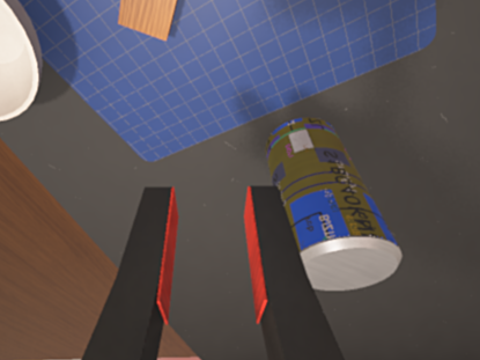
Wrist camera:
Q1. In the left-right direction, how far is the surface at (x=362, y=175) from the fingers? Answer in a sentence.
A1. It's 16.3 cm right.

Q2. Along the gripper's forward direction, how far do the fingertips have left to the can at (x=330, y=207)? Tell me briefly.
A2. Estimated 3.6 cm.

Q3. How far in the gripper's pointing direction does the surface at (x=362, y=175) lie beyond the fingertips? Tell me briefly.
A3. Close to 13.1 cm.

Q4. Could you tell me how far to the left or right the can at (x=330, y=207) is from the fingers? Tell me briefly.
A4. 7.3 cm right, roughly.

